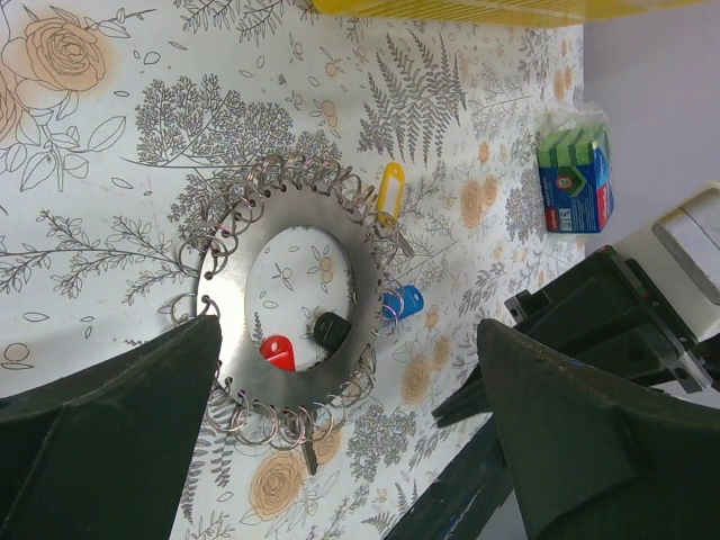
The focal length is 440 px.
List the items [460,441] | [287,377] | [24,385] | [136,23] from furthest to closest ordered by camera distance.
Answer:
[460,441], [287,377], [136,23], [24,385]

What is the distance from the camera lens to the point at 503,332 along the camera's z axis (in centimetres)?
12.7

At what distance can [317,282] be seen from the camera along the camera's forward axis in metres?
0.275

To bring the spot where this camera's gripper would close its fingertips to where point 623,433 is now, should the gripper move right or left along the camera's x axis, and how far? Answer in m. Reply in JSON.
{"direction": "right", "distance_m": 0.045}

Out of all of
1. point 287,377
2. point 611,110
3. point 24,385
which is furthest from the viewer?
point 611,110

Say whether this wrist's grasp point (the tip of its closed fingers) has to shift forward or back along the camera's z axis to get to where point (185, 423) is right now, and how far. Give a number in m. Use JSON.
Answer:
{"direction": "back", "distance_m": 0.028}

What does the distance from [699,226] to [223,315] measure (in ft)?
0.691

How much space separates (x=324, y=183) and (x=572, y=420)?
214mm

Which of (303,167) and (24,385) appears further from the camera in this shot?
(303,167)

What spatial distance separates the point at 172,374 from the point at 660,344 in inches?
8.24

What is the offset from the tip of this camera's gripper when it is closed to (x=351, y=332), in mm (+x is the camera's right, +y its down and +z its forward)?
(2, 20, 143)

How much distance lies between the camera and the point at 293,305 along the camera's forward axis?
0.857ft

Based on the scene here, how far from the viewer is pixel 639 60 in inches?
24.53

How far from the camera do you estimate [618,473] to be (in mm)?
72

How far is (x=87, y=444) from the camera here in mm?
76

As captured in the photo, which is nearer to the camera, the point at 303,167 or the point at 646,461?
the point at 646,461

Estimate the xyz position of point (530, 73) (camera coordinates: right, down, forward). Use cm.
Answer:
(20.3, -22.7, 49.6)

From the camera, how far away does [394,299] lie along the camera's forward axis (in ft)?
1.056

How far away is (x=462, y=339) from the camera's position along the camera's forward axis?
420 mm

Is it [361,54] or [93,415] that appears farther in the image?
[361,54]

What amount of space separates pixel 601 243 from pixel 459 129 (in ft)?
1.539

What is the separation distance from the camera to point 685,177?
2.064ft

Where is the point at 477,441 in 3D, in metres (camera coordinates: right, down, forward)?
(0.134, 0.177, 0.464)

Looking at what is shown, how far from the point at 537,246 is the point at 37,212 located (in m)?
0.522

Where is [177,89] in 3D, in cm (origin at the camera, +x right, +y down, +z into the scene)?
(-8.0, -8.4, 20.0)

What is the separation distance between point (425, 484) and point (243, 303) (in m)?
0.263

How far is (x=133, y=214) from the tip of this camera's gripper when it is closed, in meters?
0.111
